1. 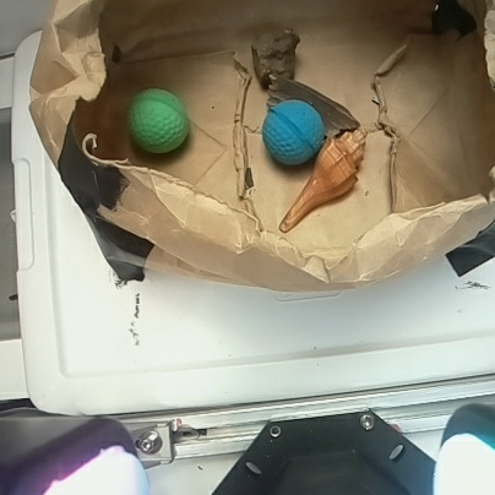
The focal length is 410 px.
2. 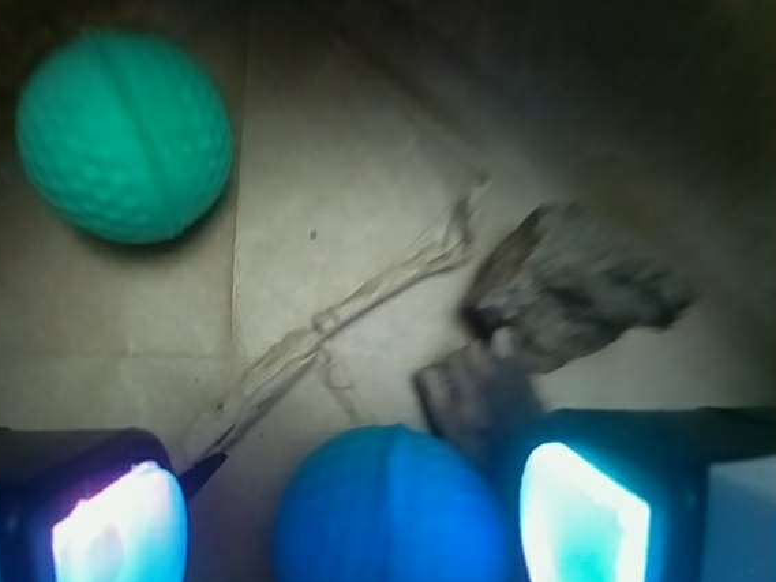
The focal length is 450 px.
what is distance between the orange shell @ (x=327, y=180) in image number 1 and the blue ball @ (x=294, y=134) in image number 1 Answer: About 3.8 cm, straight-line.
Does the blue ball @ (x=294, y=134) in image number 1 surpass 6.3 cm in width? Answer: No.
